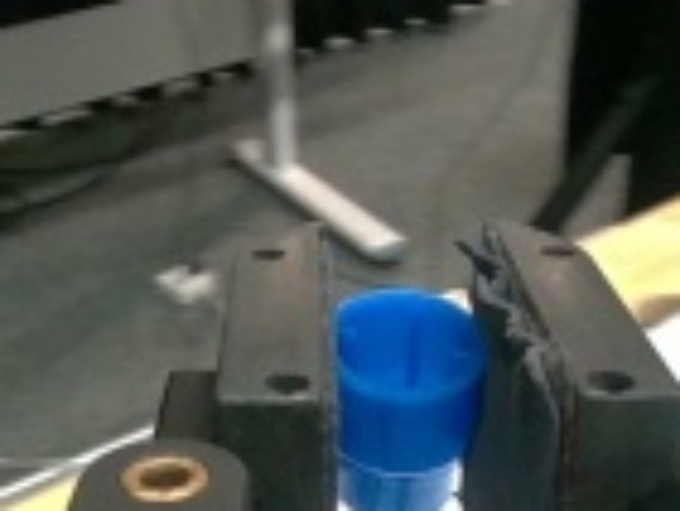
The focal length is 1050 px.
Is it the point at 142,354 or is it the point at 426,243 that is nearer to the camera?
the point at 142,354

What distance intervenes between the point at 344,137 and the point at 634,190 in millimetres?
664

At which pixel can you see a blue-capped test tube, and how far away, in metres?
(407,402), 0.092 metres

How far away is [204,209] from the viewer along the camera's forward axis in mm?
1929

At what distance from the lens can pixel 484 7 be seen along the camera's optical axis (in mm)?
2830

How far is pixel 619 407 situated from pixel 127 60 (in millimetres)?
1760

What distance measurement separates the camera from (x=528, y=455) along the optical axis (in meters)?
0.08

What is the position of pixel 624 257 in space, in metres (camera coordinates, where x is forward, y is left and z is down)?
(0.609, -0.163, 0.002)

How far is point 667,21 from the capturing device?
1.54m

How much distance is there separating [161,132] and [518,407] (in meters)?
2.18

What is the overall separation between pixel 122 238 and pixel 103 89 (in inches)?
10.42

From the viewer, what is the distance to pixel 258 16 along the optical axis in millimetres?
1808

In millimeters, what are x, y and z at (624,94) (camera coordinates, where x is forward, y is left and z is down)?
(1630, -435, -247)

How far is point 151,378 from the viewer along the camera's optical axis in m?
1.51

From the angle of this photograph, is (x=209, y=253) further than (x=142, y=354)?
Yes

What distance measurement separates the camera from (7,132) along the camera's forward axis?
2211 millimetres

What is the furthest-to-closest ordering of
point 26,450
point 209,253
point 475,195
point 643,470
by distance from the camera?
point 475,195
point 209,253
point 26,450
point 643,470

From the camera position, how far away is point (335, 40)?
2536 mm
